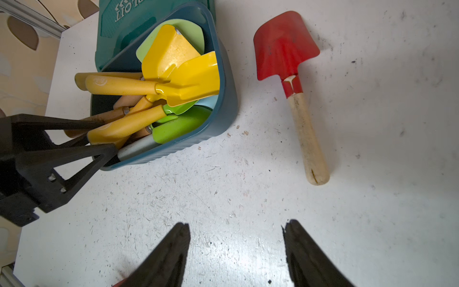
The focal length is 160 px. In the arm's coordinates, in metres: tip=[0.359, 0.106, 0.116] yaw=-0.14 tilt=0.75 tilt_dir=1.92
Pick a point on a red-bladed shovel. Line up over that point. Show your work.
Red-bladed shovel: at (286, 46)
Going straight down, the gripper lands at: (269, 201)
Gap right in the image ≈ 0.029 m
Gap up in the image ≈ 0.164 m
Image right, in the arm's axes = (cos(yaw), sin(yaw)) = (cos(-0.14), sin(-0.14)) = (0.990, -0.140)
Image up, in the arm's axes = (-sin(yaw), cos(yaw)) = (0.140, 0.990)
Move = gap right × image right + gap up × image up = 0.029 × (0.990, -0.140) + 0.164 × (0.140, 0.990) = (0.052, 0.158) m
New position = tip + move = (0.359, 0.106) + (0.052, 0.158) = (0.411, 0.264) m
Length of the move = √(0.052² + 0.158²) = 0.166 m
Lined up to begin with (within 0.02 m)? 0.166 ≥ 0.02, so no
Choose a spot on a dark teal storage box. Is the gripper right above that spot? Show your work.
Dark teal storage box: at (192, 11)
Going straight down, the gripper lands at: (269, 201)
Gap right in the image ≈ -0.079 m
Gap up in the image ≈ 0.220 m
Image right, in the arm's axes = (cos(yaw), sin(yaw)) = (cos(-0.14), sin(-0.14)) = (0.990, -0.140)
Image up, in the arm's axes = (-sin(yaw), cos(yaw)) = (0.140, 0.990)
Move = gap right × image right + gap up × image up = -0.079 × (0.990, -0.140) + 0.220 × (0.140, 0.990) = (-0.047, 0.229) m
New position = tip + move = (0.359, 0.106) + (-0.047, 0.229) = (0.312, 0.335) m
Length of the move = √((-0.047)² + 0.229²) = 0.234 m
Lined up (within 0.02 m)? 0.234 ≥ 0.02, so no
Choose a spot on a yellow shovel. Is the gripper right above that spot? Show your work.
Yellow shovel: at (193, 84)
Going straight down, the gripper lands at: (269, 201)
Gap right in the image ≈ -0.093 m
Gap up in the image ≈ 0.143 m
Image right, in the arm's axes = (cos(yaw), sin(yaw)) = (cos(-0.14), sin(-0.14)) = (0.990, -0.140)
Image up, in the arm's axes = (-sin(yaw), cos(yaw)) = (0.140, 0.990)
Move = gap right × image right + gap up × image up = -0.093 × (0.990, -0.140) + 0.143 × (0.140, 0.990) = (-0.072, 0.155) m
New position = tip + move = (0.359, 0.106) + (-0.072, 0.155) = (0.287, 0.261) m
Length of the move = √((-0.072)² + 0.155²) = 0.171 m
Lined up (within 0.02 m)? 0.171 ≥ 0.02, so no
